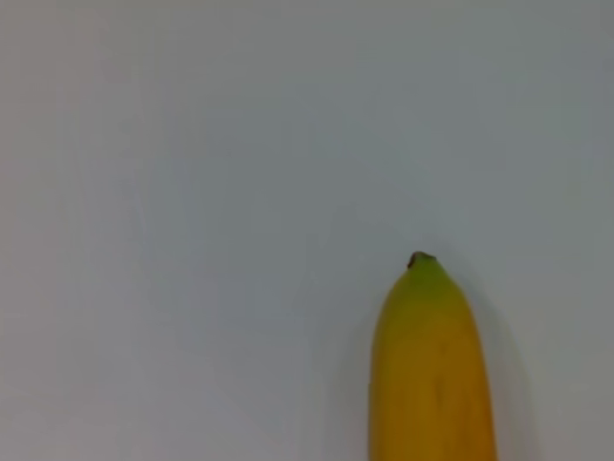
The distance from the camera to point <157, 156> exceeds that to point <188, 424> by 0.05 m.
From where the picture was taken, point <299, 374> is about 0.29 m away.
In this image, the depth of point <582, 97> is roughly 0.32 m.
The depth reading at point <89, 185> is 0.33 m.
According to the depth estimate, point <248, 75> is 0.34 m from the camera.
